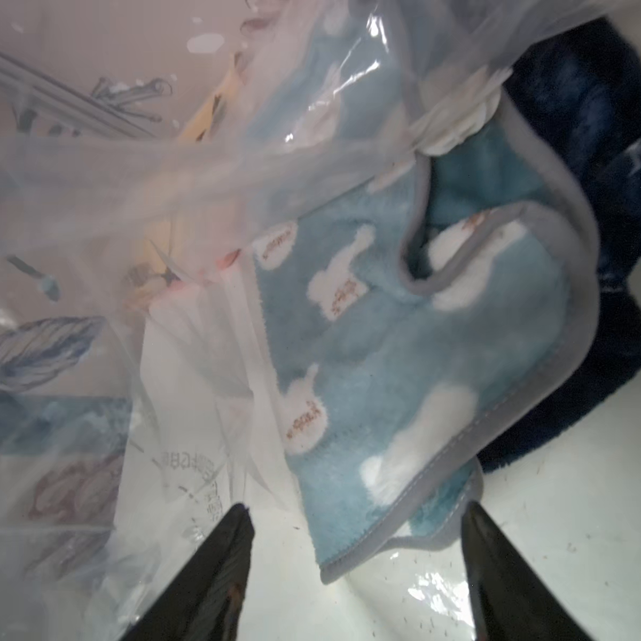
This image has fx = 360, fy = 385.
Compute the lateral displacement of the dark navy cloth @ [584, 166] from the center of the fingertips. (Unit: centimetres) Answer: 10.2 right
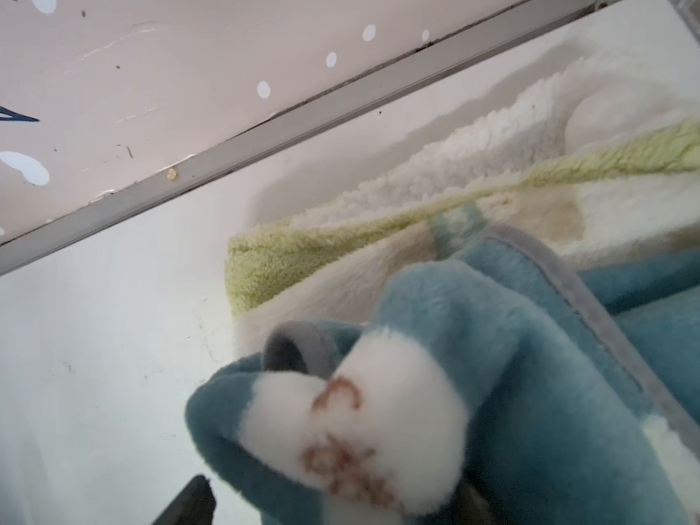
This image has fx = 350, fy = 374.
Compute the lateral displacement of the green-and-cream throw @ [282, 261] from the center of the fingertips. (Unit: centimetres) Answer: 2.4 left
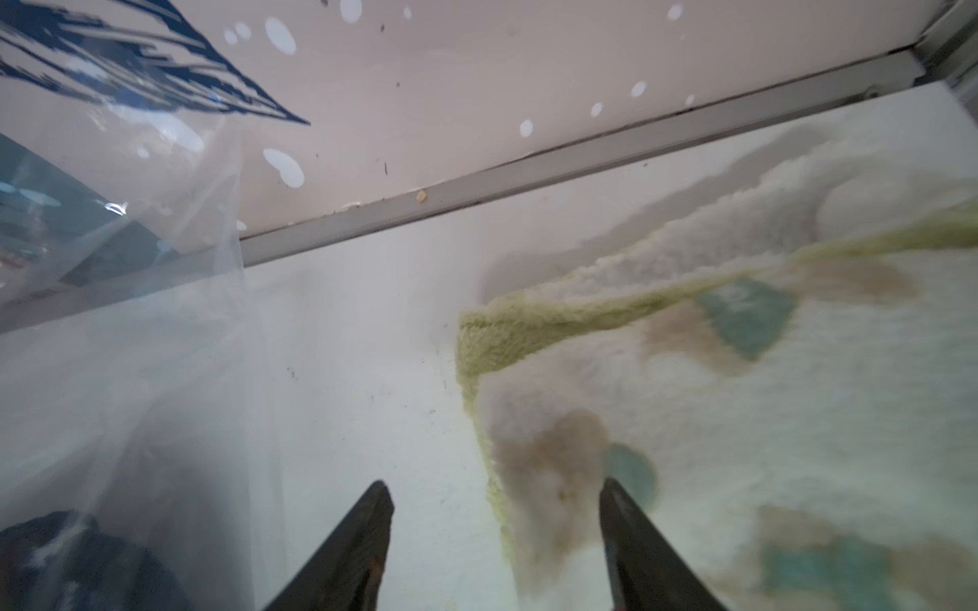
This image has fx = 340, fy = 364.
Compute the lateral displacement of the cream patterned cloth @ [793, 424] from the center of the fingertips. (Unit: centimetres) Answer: 10.0 right
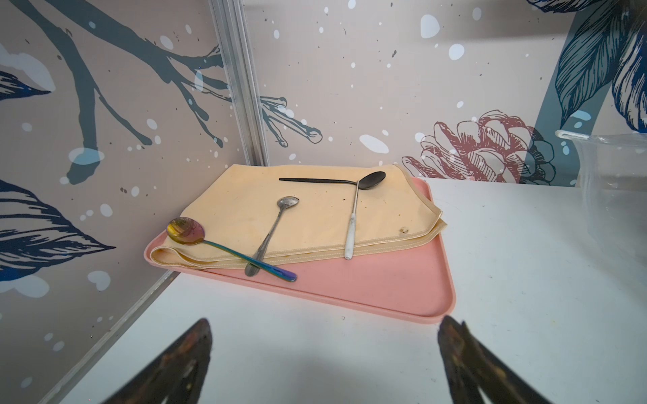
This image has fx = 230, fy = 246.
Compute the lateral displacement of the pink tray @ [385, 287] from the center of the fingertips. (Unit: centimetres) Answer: 6.7 right
